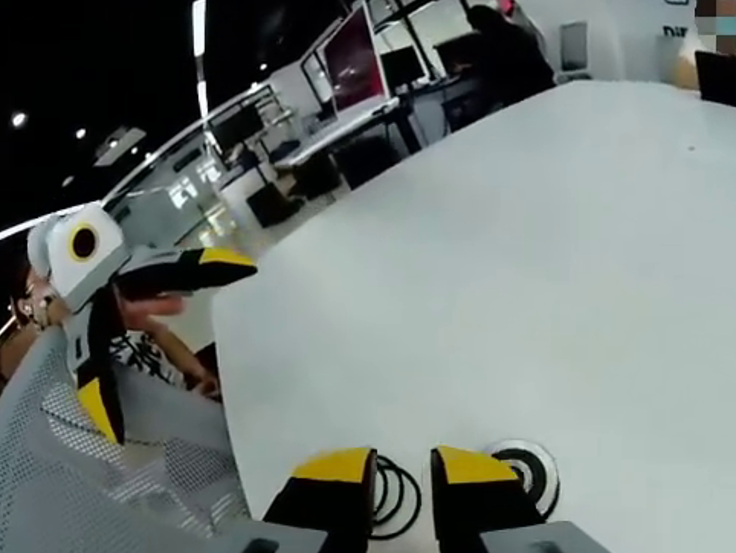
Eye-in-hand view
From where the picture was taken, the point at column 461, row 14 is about 263 centimetres away.
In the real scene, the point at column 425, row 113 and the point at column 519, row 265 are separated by 198 centimetres, point to point.
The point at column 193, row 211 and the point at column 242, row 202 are 178 centimetres apart.
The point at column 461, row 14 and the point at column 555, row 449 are 405 centimetres apart.
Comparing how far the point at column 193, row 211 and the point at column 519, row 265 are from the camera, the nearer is the point at column 519, row 265.
